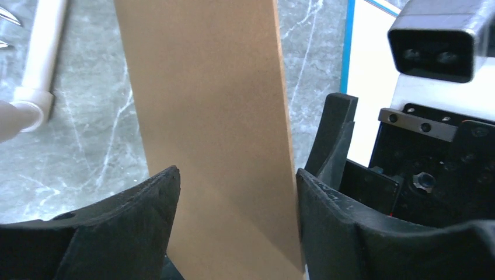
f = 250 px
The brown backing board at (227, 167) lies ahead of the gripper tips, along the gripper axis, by 1.2 cm.
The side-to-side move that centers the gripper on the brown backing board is 0.7 cm left.
